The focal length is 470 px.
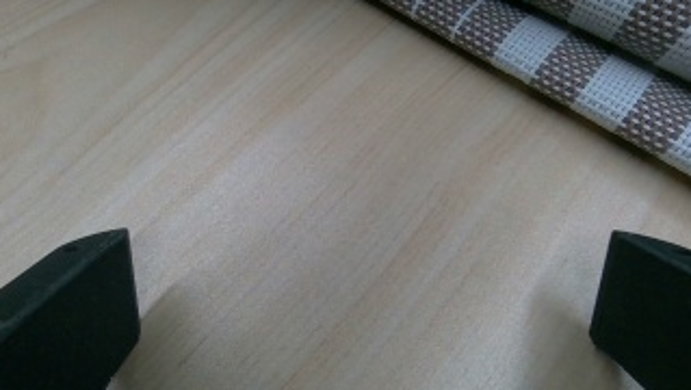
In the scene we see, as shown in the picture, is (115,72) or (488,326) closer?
(488,326)

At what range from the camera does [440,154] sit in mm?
120

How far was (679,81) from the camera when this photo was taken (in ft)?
0.38

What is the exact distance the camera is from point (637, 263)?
0.253 ft

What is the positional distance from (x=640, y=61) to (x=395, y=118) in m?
0.06

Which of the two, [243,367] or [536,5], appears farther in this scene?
[536,5]

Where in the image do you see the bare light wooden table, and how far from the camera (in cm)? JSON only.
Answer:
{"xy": [222, 150], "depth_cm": 11.7}

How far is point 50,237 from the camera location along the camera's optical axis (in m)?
0.10

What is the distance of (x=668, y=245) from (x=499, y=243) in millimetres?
36

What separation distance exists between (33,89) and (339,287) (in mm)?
98

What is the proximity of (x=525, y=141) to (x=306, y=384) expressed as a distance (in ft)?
0.26

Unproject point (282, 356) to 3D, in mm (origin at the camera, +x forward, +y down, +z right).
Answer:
(95, 33, -13)

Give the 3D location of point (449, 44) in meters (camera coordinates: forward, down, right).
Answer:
(0.137, -0.043, 0.029)

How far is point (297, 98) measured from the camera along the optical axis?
0.13m

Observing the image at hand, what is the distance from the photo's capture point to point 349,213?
0.11m

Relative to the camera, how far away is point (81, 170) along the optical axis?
0.369ft

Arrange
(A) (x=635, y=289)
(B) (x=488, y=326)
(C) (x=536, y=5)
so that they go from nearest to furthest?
(A) (x=635, y=289)
(B) (x=488, y=326)
(C) (x=536, y=5)

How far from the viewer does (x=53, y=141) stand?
0.380ft
